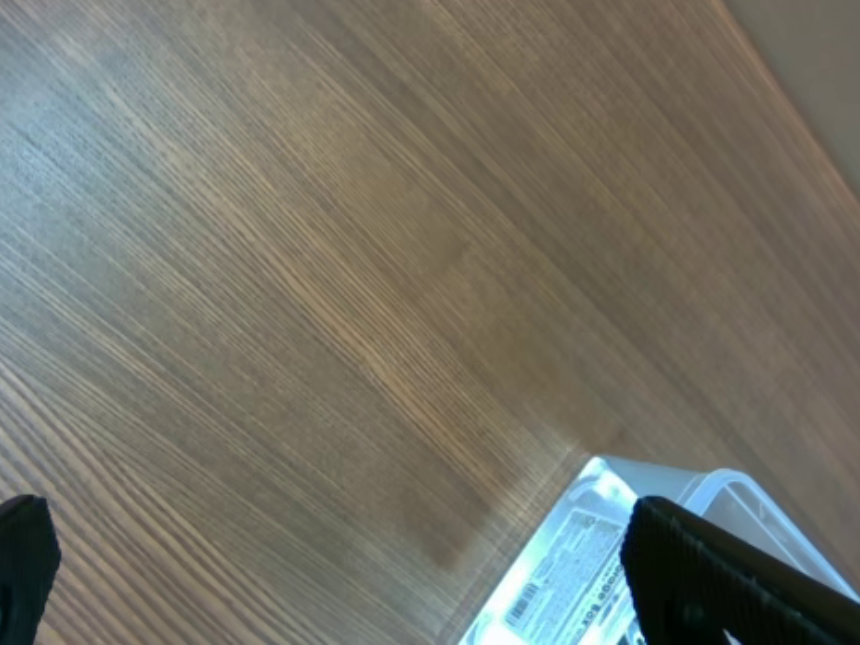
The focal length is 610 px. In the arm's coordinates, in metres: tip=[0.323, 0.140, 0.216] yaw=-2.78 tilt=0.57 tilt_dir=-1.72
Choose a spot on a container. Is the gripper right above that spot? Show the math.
Container: pixel (560, 601)
Where the gripper would land: (208, 391)
Gap right in the image ≈ 0.177 m
Gap up in the image ≈ -0.106 m
Image right, in the arm's axes = (cos(yaw), sin(yaw)) = (cos(-2.78), sin(-2.78)) = (-0.935, -0.354)
Image up, in the arm's axes = (-sin(yaw), cos(yaw)) = (0.354, -0.935)
Move = gap right × image right + gap up × image up = 0.177 × (-0.935, -0.354) + (-0.106) × (0.354, -0.935) = (-0.203, 0.036) m
Target = tip + move = (0.323, 0.140) + (-0.203, 0.036) = (0.120, 0.176) m
Distance to move = √((-0.203)² + 0.036²) = 0.206 m
Lined up (within 0.02 m)? 0.206 ≥ 0.02, so no
